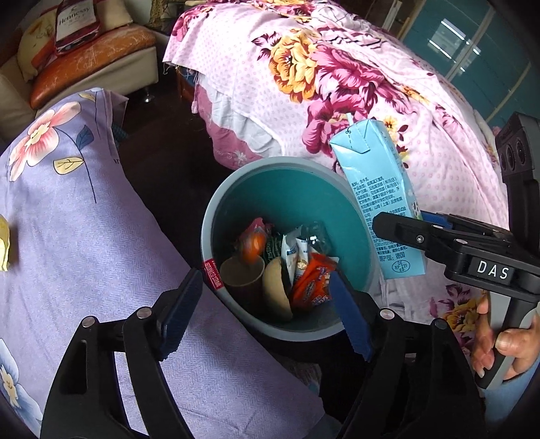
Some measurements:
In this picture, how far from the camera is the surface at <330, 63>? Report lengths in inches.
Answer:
8.9 in
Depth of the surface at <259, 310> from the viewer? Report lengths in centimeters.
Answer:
28.2 cm
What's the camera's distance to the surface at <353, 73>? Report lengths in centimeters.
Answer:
22.5 cm
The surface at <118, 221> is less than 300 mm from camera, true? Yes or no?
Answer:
yes
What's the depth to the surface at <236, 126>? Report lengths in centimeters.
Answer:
44.8 cm
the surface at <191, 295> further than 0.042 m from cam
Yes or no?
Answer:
yes
